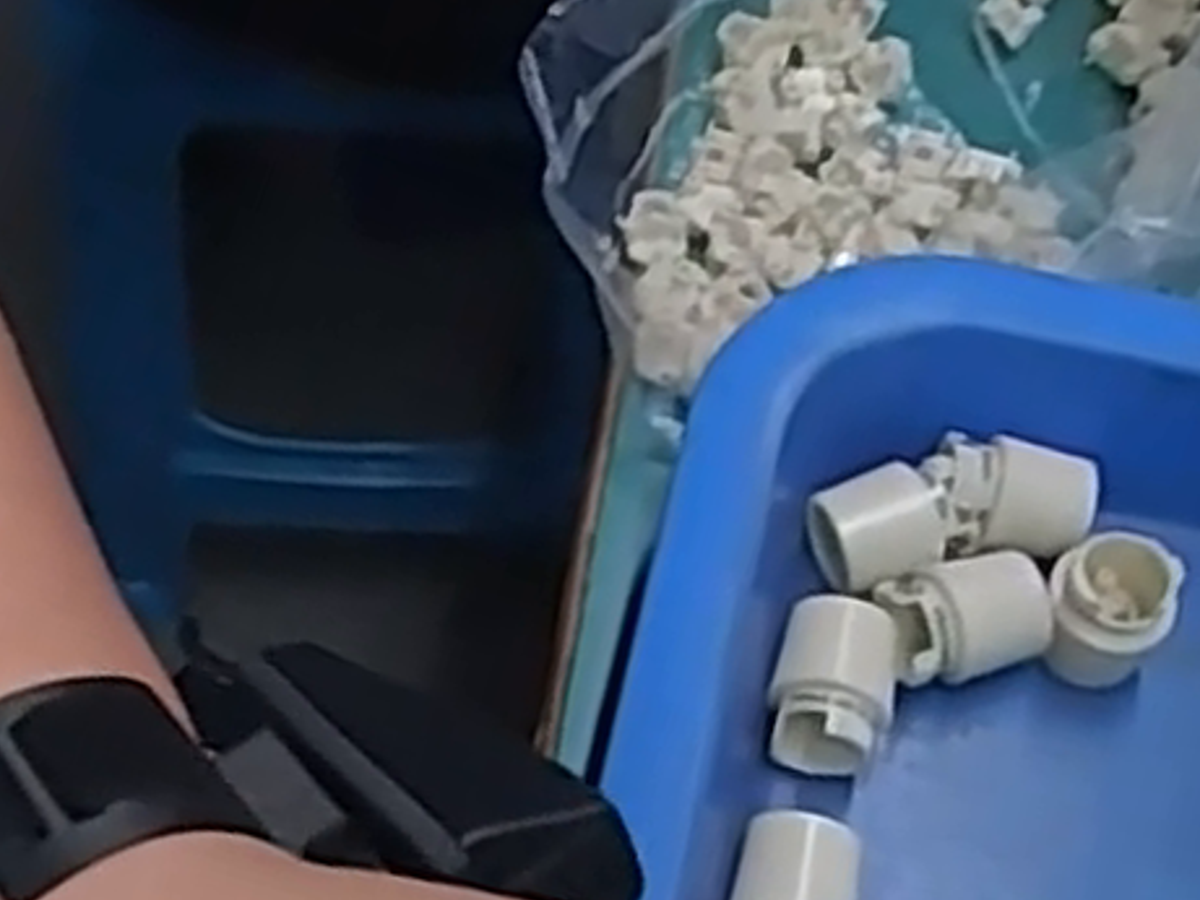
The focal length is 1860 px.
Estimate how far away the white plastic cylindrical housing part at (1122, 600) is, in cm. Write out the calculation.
Endpoints: (1114, 530), (1114, 686)
Real span: about 2.8 cm
Apparent span = 686 - 530 = 156 px
Distance from the camera = focal length * real span / apparent span = 1860 * 2.8 / 156 = 33.4 cm
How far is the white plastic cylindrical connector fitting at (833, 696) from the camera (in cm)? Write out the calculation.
Endpoints: (833, 594), (833, 777)
Real span: about 3.2 cm
Apparent span = 777 - 594 = 183 px
Distance from the camera = focal length * real span / apparent span = 1860 * 3.2 / 183 = 32.5 cm
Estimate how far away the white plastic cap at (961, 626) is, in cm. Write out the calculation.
Endpoints: (901, 639), (1047, 590)
Real span: about 2.8 cm
Apparent span = sqrt((1047 - 901)^2 + (639 - 590)^2) = 154 px
Distance from the camera = focal length * real span / apparent span = 1860 * 2.8 / 154 = 33.8 cm
